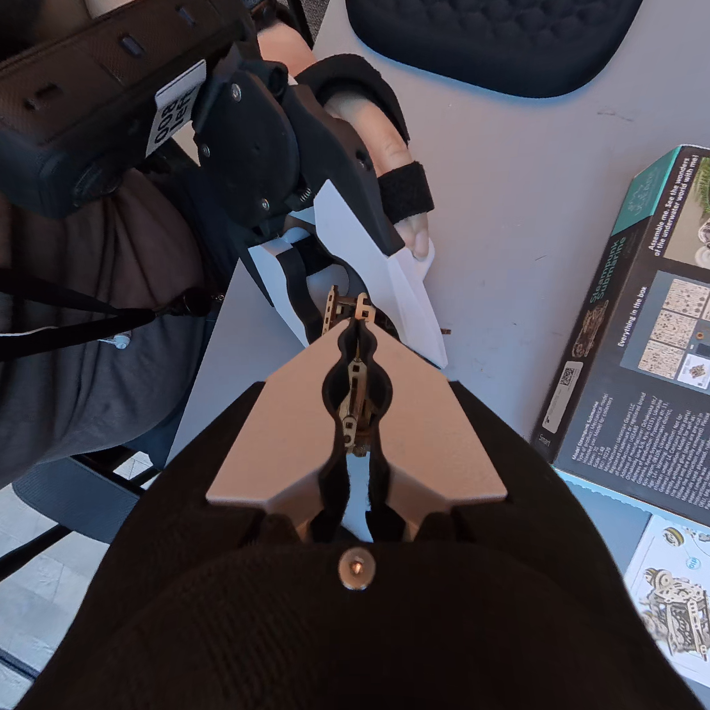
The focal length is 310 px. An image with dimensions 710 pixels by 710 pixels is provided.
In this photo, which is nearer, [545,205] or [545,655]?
[545,655]

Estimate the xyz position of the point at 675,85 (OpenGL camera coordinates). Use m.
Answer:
(0.201, 0.169, -0.189)

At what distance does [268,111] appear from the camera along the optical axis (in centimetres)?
12.3

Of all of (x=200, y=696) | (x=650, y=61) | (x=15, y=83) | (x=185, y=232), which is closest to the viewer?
(x=200, y=696)

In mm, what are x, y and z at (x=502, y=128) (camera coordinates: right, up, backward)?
(100, 155, -208)

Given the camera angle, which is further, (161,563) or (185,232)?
(185,232)

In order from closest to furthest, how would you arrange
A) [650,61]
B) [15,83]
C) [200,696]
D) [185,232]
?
[200,696] → [15,83] → [650,61] → [185,232]

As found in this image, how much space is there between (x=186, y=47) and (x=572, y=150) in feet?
0.735

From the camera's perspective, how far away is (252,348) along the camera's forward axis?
0.819ft

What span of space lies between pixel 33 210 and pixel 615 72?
0.317 meters

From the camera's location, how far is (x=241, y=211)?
0.165m

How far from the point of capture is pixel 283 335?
0.245 meters

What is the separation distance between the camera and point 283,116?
121 mm

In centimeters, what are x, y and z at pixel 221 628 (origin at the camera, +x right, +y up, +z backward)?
(-1.9, -3.8, -4.5)

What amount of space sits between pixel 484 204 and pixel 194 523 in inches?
9.34

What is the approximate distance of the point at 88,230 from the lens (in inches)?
10.03

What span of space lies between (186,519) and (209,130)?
16.5cm

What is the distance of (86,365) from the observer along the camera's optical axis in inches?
10.72

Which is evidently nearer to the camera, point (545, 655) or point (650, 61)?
point (545, 655)

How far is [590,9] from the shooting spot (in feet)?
0.586

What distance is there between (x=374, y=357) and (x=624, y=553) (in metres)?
0.241

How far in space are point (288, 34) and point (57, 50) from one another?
0.415 feet

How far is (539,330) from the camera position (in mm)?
211
